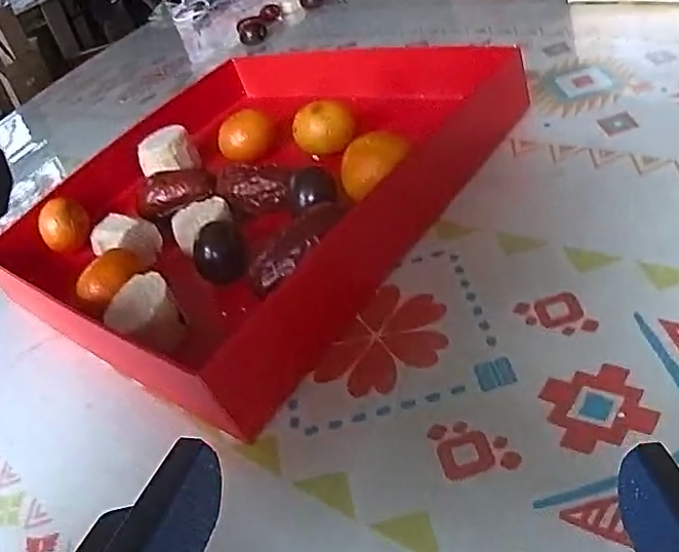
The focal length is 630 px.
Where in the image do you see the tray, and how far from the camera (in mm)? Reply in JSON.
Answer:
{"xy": [479, 106], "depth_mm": 280}

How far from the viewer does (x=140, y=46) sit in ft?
2.649

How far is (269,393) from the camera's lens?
0.212 m

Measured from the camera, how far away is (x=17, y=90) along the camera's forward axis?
12.937ft

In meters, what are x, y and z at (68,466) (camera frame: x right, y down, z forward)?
(-0.111, 0.075, 0.229)

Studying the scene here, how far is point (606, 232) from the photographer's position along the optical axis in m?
0.231

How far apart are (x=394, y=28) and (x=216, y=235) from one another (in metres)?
0.316

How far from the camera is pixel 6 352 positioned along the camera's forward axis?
311mm

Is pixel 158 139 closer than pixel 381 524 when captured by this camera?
No

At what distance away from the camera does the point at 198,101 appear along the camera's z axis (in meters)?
0.435

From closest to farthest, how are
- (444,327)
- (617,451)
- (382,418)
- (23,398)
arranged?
1. (617,451)
2. (382,418)
3. (444,327)
4. (23,398)

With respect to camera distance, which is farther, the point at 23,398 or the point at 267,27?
the point at 267,27

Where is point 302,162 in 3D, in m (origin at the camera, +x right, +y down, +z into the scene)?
(-0.021, -0.063, 0.348)

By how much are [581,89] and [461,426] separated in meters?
0.226

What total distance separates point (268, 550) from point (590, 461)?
0.098 metres

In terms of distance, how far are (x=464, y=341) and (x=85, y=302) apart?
166 mm

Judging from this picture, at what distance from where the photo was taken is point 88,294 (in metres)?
0.265

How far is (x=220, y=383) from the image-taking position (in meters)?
0.193
